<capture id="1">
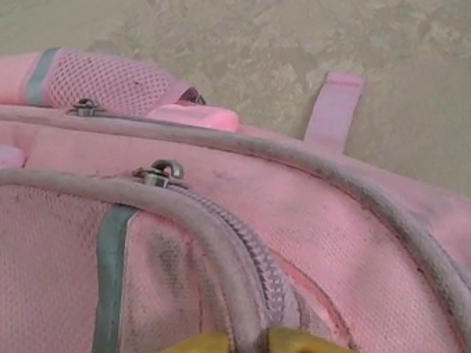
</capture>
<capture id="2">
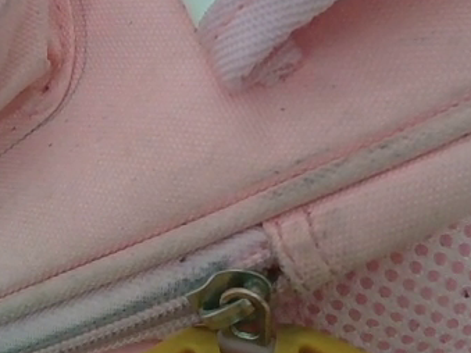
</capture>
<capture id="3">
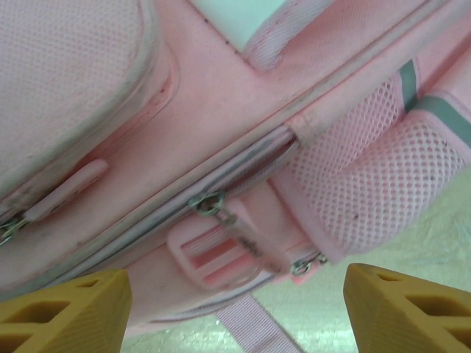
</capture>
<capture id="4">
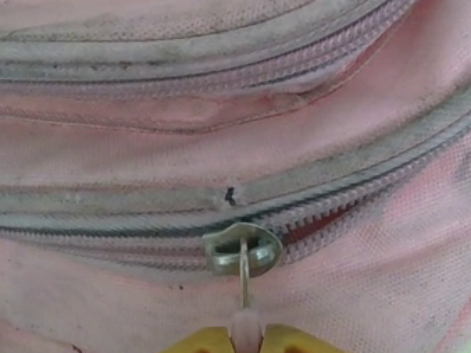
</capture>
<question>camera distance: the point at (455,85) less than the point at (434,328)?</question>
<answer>yes</answer>
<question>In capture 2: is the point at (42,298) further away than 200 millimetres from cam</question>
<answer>no</answer>
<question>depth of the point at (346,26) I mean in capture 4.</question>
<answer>about 105 millimetres</answer>
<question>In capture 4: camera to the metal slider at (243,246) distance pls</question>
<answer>about 106 millimetres</answer>
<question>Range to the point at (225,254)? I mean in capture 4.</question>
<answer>about 109 millimetres</answer>
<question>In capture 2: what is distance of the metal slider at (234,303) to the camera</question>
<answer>about 82 millimetres</answer>
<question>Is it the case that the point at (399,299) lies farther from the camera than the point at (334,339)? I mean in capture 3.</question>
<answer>no</answer>
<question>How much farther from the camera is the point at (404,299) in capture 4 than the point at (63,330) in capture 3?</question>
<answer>64 millimetres</answer>
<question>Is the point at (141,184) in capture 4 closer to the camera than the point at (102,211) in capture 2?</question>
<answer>no</answer>
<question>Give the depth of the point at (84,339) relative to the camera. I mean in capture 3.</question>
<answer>about 68 millimetres</answer>
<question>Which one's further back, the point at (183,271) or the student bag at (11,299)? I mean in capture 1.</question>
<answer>the student bag at (11,299)</answer>
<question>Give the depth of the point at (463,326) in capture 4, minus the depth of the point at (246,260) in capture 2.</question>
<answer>49 millimetres</answer>
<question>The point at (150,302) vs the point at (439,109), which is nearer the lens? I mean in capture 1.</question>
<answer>the point at (150,302)</answer>
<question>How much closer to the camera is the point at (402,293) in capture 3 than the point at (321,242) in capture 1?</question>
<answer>48 millimetres</answer>
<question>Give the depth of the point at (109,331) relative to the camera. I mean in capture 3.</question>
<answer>about 81 millimetres</answer>
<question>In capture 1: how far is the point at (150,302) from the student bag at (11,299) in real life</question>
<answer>about 42 millimetres</answer>
